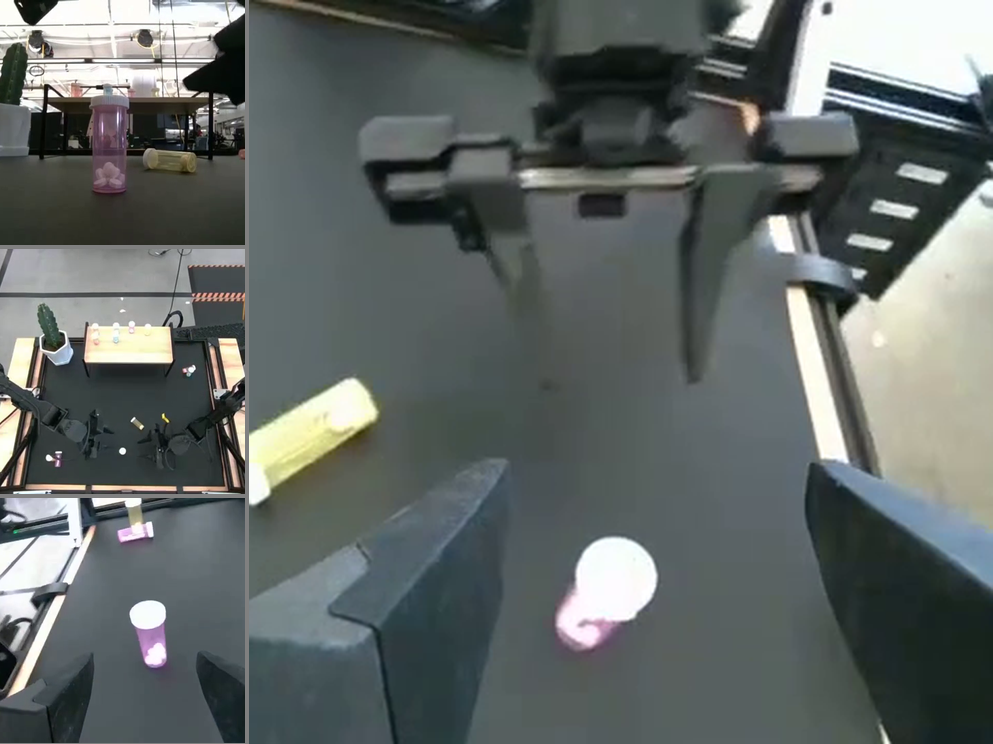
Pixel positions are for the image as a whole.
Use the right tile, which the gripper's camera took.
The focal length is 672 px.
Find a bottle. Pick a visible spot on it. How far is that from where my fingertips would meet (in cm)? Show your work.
Where the fingertips would meet: at (654, 495), depth ≈ 11.0 cm
Bottle: at (605, 586), depth ≈ 22.6 cm
Forward = object depth − fingertip depth = 22.6 − 11.0 = 11.6 cm
Right of the fingertips ≈ -0.6 cm
Down from the fingertips ≈ 5.1 cm
Straight-line distance = √(forward² + right² + down²) = √(11.6² + (-0.6)² + 5.1²) = 12.7 cm
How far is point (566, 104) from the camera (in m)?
0.25
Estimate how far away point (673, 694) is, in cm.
26.7
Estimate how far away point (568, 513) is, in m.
0.30
